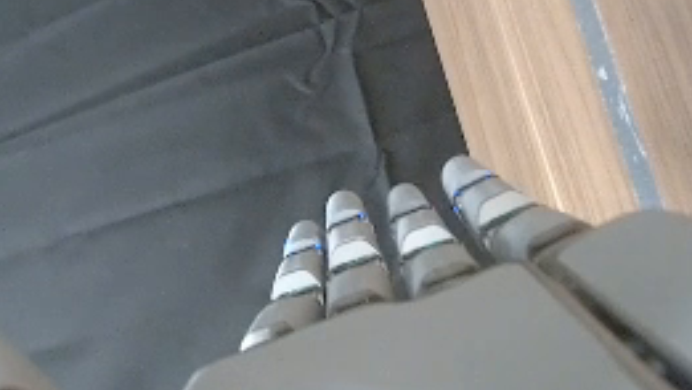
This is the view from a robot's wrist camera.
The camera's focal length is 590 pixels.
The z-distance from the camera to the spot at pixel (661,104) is 221 millimeters.
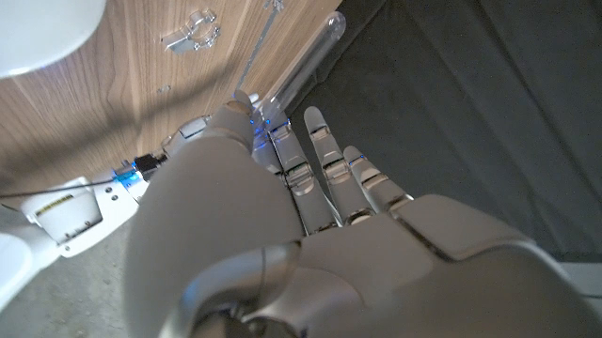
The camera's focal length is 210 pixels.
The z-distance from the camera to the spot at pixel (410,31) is 497 millimeters.
